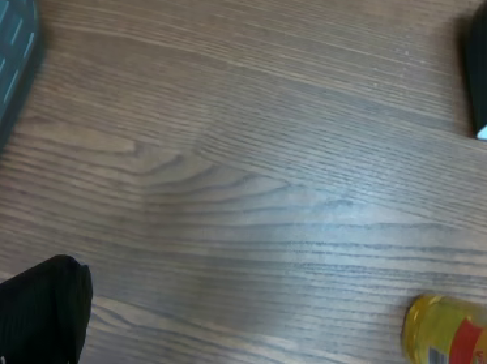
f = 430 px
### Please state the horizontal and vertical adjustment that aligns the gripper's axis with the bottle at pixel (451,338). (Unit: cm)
Right: 10.8 centimeters and down: 16.9 centimeters.

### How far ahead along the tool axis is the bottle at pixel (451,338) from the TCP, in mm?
About 117 millimeters.

